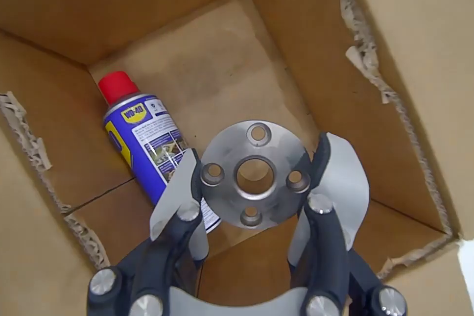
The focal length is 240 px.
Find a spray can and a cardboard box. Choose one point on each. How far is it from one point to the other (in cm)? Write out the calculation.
Spray can: pixel (138, 124), depth: about 22.2 cm
Cardboard box: pixel (230, 11), depth: about 27.5 cm
Offset in the image plane: about 16.5 cm
Depth offset = 27.5 - 22.2 = 5.3 cm
Straight-line distance = sqrt(offset in the image plane^2 + depth offset^2) = sqrt(16.5^2 + 5.3^2) = 17.3 cm
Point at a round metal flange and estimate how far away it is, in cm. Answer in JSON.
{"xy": [267, 142], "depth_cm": 10.8}
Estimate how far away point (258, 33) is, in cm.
28.0
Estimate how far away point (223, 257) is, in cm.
29.4
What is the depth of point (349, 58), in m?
0.159
